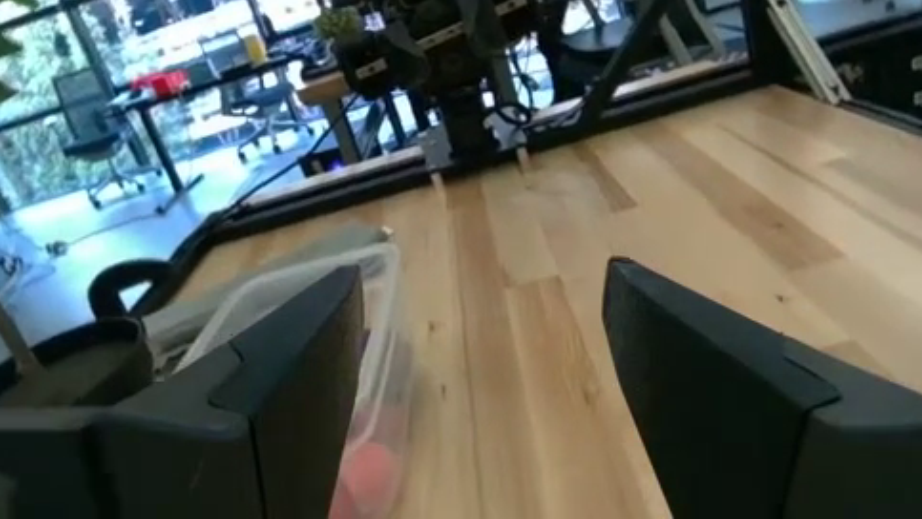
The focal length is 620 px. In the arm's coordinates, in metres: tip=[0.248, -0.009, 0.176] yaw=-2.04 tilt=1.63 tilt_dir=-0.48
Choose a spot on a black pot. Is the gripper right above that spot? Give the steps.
Black pot: pixel (96, 355)
Spot straight below the gripper: below the image
Gap right in the image ≈ -0.263 m
Gap up in the image ≈ 0.248 m
Image right, in the arm's axes = (cos(yaw), sin(yaw)) = (cos(-2.04), sin(-2.04)) = (-0.452, -0.892)
Image up, in the arm's axes = (-sin(yaw), cos(yaw)) = (0.892, -0.452)
Move = gap right × image right + gap up × image up = -0.263 × (-0.452, -0.892) + 0.248 × (0.892, -0.452) = (0.340, 0.123) m
New position = tip + move = (0.248, -0.009) + (0.340, 0.123) = (0.588, 0.114) m
Length of the move = √(0.340² + 0.123²) = 0.362 m
Lined up (within 0.02 m)? 0.362 ≥ 0.02, so no
